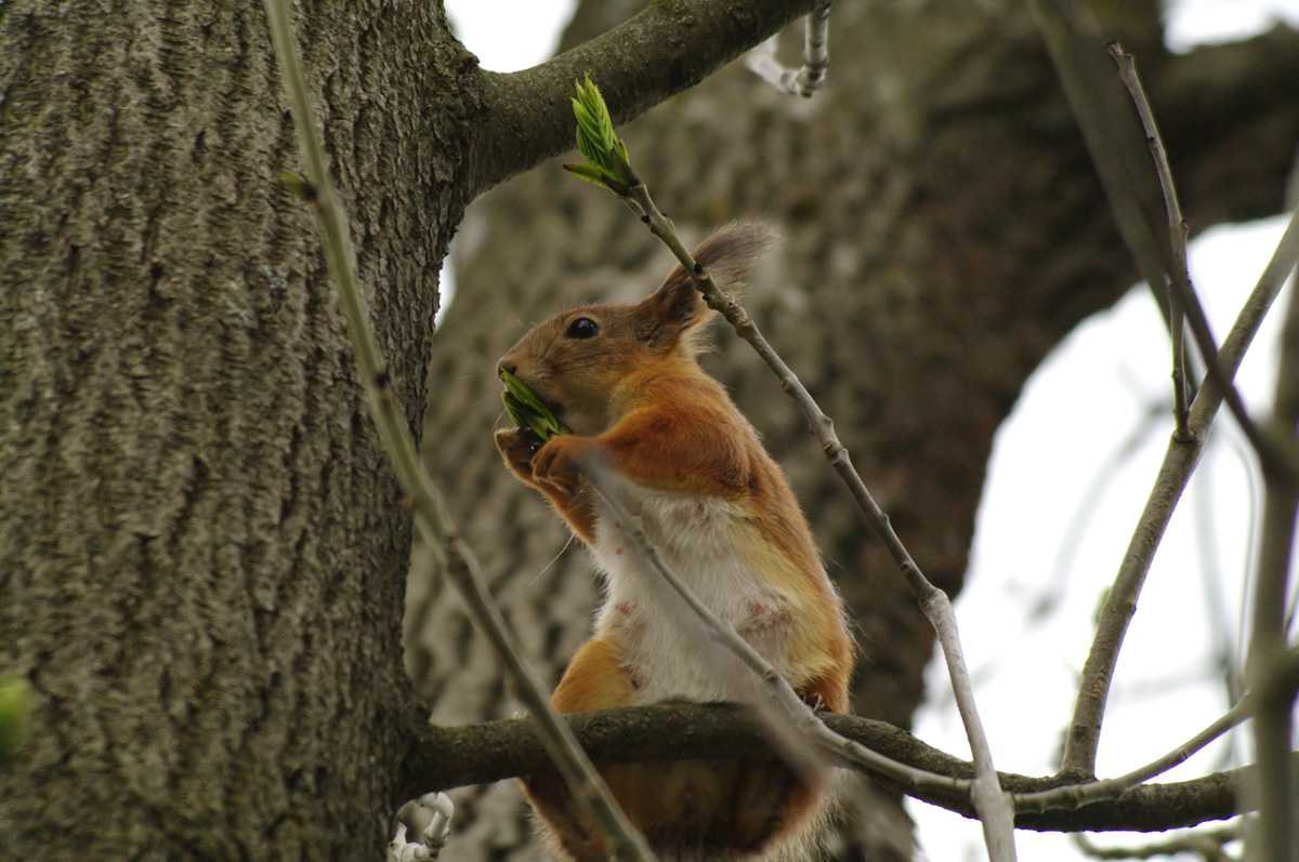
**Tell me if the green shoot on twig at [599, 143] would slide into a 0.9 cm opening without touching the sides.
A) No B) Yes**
A)

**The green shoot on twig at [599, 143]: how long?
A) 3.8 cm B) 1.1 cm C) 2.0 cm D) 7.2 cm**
A)

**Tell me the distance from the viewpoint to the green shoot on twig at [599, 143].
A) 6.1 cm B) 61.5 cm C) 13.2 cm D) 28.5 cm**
B)

